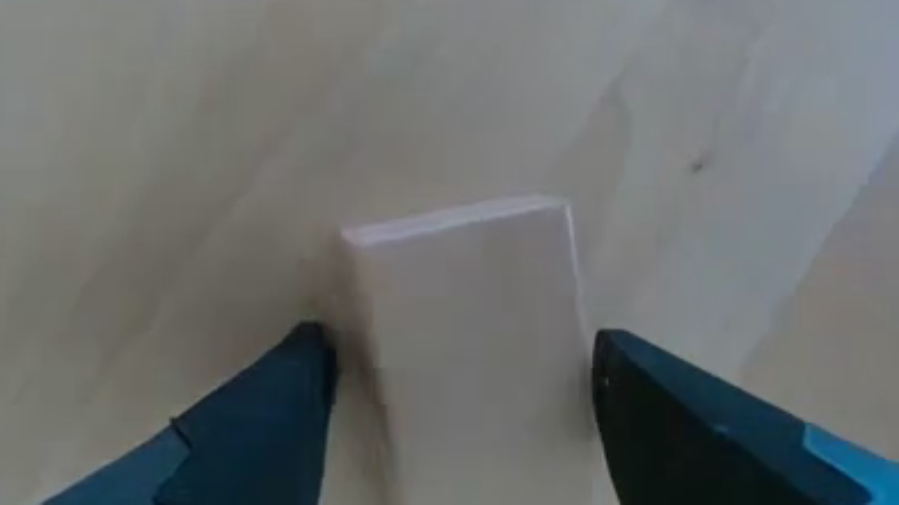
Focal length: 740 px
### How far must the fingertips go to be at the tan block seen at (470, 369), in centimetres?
0.8 cm

